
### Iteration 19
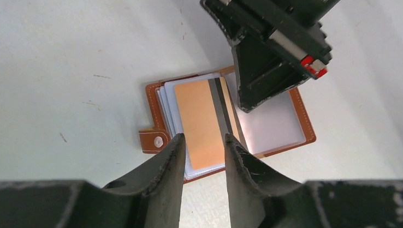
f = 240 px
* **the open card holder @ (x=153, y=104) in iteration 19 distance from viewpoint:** 23 cm.

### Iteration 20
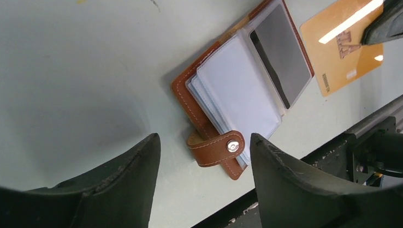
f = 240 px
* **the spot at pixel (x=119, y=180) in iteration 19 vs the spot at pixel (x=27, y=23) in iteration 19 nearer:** The spot at pixel (x=119, y=180) in iteration 19.

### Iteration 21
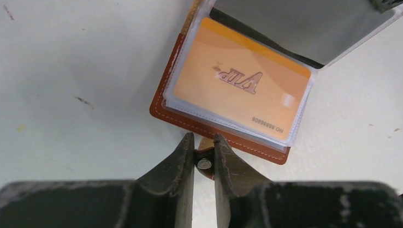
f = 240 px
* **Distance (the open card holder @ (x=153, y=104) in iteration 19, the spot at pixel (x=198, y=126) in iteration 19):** 5 cm.

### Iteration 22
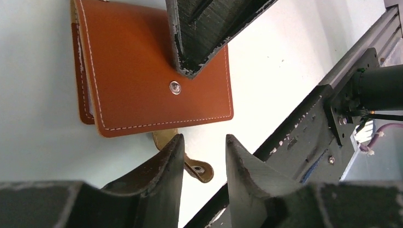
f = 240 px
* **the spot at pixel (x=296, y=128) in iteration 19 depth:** 26 cm.
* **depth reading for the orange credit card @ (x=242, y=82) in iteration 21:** 15 cm.
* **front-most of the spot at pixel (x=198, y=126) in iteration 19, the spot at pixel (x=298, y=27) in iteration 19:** The spot at pixel (x=298, y=27) in iteration 19.
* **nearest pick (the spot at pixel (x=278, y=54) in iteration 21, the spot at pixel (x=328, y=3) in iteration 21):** The spot at pixel (x=328, y=3) in iteration 21.
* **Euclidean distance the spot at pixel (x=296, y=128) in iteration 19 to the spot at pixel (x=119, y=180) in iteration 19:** 22 cm.
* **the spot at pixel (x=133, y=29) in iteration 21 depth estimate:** 16 cm.
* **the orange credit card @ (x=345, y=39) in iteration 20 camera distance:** 16 cm.
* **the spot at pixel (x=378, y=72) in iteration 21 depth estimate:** 19 cm.
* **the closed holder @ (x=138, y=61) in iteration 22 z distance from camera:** 13 cm.
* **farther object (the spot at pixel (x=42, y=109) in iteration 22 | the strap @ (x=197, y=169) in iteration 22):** The strap @ (x=197, y=169) in iteration 22.
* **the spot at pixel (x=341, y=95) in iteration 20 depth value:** 32 cm.
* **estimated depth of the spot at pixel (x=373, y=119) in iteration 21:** 19 cm.
